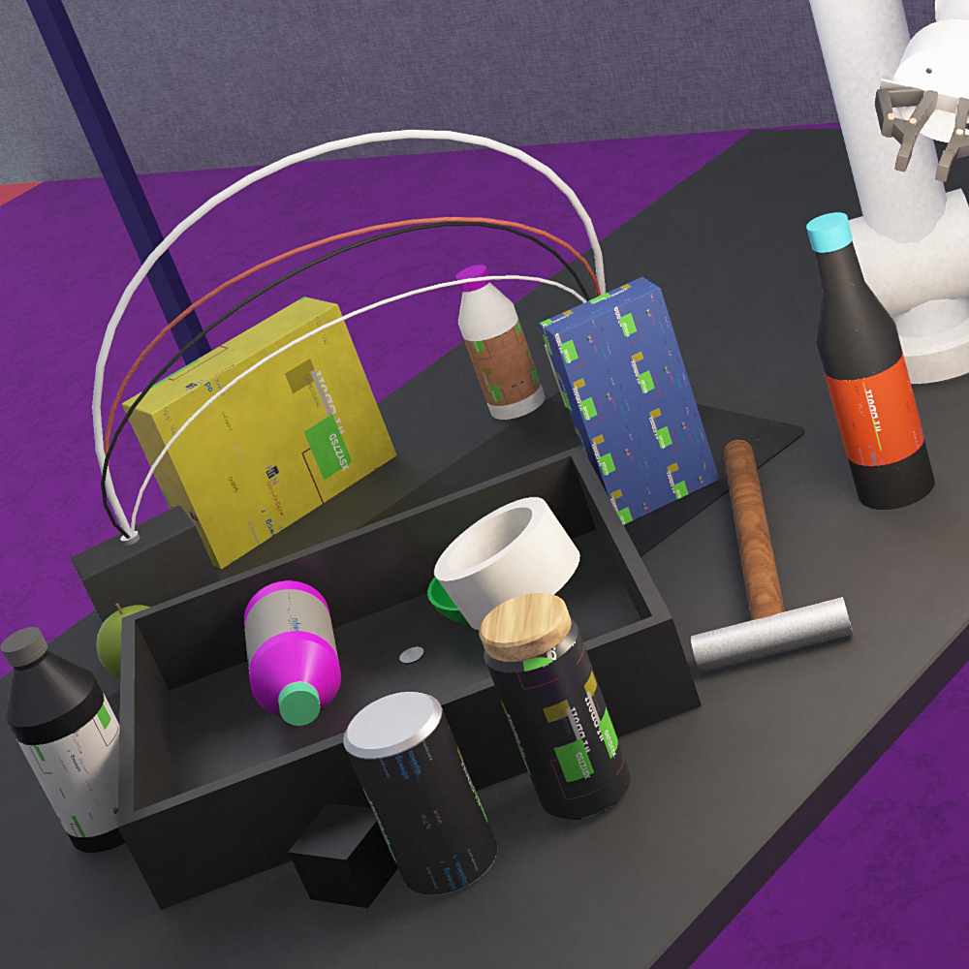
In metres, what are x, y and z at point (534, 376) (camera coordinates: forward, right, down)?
(1.833, 0.048, -0.103)

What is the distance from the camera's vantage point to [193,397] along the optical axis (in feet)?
5.60

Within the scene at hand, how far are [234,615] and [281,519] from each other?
0.759 ft

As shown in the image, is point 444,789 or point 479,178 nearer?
point 444,789

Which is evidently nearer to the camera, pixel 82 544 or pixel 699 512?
pixel 699 512

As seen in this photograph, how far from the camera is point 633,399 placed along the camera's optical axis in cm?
154.9

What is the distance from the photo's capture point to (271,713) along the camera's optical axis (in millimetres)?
1502

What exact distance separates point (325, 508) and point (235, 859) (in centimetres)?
53.5

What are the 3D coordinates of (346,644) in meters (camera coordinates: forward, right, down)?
(1.557, -0.112, 0.130)

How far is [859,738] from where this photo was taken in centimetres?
124.8

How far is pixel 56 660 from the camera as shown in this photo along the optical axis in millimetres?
1380

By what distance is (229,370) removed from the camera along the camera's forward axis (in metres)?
1.72

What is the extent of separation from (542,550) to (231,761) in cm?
29.0

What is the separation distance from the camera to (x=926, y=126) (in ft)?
4.42

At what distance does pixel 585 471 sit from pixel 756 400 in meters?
0.25

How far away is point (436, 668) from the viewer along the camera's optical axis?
1.48 metres

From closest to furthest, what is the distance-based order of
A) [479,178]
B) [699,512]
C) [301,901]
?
1. [301,901]
2. [699,512]
3. [479,178]
